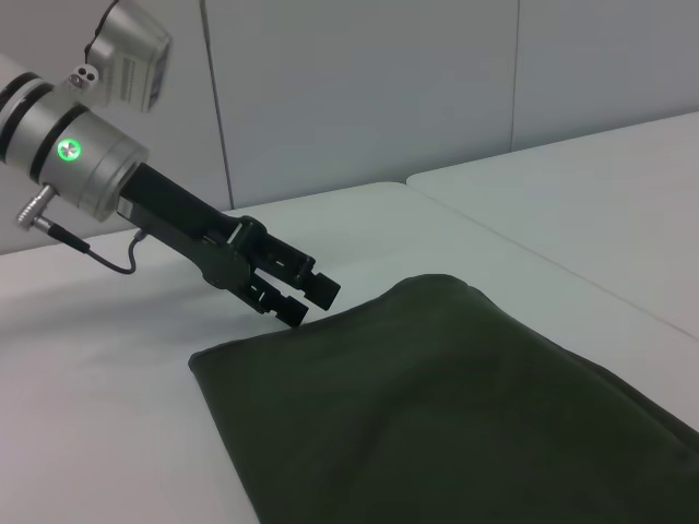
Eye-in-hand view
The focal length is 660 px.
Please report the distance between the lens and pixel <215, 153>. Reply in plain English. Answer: Close to 28.4 inches.
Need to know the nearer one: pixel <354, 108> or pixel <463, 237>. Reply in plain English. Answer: Pixel <463, 237> is nearer the lens.
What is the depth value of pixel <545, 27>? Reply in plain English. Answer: Roughly 33.2 inches.
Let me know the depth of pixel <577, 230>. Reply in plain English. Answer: Roughly 25.1 inches.
